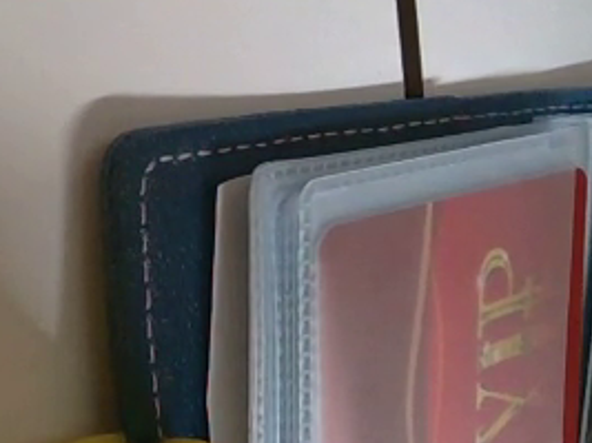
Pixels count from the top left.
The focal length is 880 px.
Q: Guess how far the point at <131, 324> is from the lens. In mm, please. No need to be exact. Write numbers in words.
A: Eighty-nine millimetres
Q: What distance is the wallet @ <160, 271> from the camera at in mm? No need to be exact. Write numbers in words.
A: Eighty-nine millimetres
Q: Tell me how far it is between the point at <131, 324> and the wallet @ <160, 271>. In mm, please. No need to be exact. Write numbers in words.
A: Six millimetres
